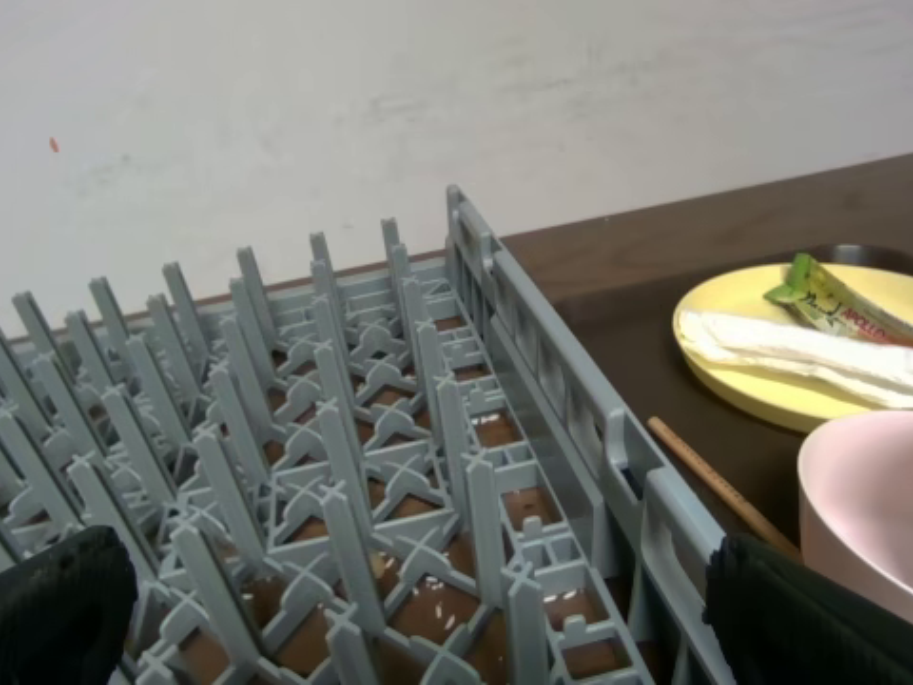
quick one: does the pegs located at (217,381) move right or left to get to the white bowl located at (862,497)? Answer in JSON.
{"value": "right"}
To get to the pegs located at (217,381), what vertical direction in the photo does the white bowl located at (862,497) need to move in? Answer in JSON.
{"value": "up"}
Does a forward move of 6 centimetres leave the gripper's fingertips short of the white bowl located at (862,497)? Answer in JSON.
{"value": true}
